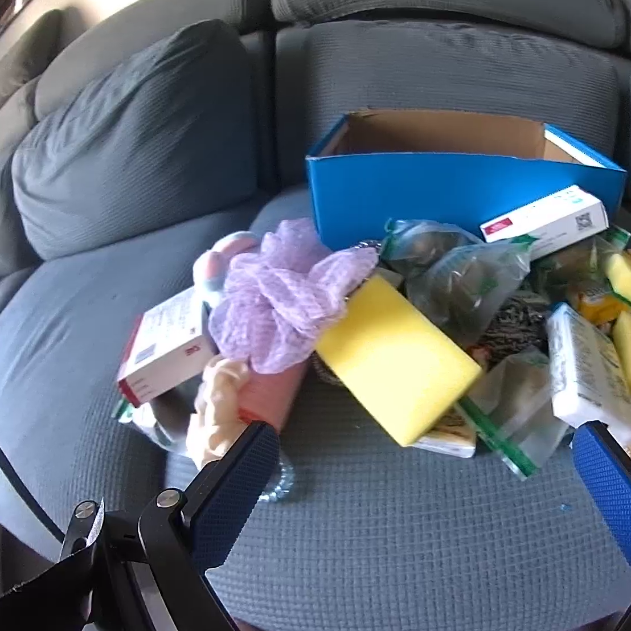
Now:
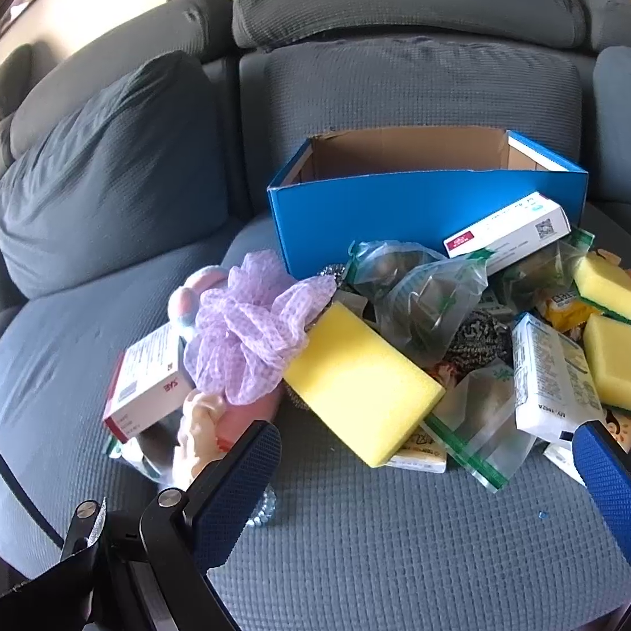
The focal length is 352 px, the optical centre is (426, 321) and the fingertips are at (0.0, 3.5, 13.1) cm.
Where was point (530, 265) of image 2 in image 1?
[566, 256]
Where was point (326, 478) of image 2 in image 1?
[348, 456]
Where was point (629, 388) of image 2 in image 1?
out of view
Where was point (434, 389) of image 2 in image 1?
[473, 370]
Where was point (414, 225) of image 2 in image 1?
[451, 207]
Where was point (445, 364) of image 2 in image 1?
[479, 347]
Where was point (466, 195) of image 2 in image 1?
[505, 182]
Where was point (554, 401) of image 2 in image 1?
[591, 391]
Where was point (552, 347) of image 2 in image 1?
[588, 339]
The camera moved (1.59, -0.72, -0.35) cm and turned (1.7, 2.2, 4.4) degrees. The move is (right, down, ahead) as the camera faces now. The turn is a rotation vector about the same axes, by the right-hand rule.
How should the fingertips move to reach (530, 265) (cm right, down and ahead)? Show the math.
Same point in image 1: (566, 256)
Lens distortion: too large to triangulate
Depth: about 29.5 cm
Right of the camera: about 9.1 cm
Down from the camera: about -5.0 cm
Offset = (right, down, depth) - fingertips = (9.1, -5.0, 29.5) - (0.0, 3.5, 13.1) = (9.1, -8.5, 16.4) cm
Would closing now pinch that exact spot? no
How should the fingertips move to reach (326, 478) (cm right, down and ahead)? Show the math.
Same point in image 1: (348, 456)
Lens distortion: too large to triangulate
Depth: about 22.2 cm
Right of the camera: about -7.0 cm
Down from the camera: about 11.0 cm
Offset = (right, down, depth) - fingertips = (-7.0, 11.0, 22.2) - (0.0, 3.5, 13.1) = (-7.0, 7.5, 9.1) cm
Would closing now pinch that exact spot? no
